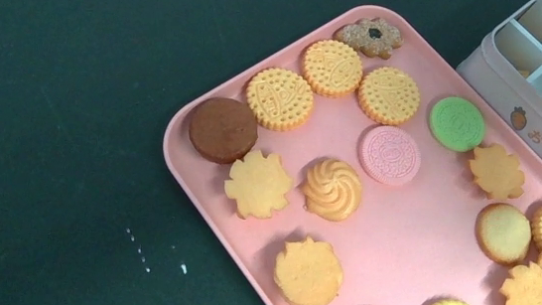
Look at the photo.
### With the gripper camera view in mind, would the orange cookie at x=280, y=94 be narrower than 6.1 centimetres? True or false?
true

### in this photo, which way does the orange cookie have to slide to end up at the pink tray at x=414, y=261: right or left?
right

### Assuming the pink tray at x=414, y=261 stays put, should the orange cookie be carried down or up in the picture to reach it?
down

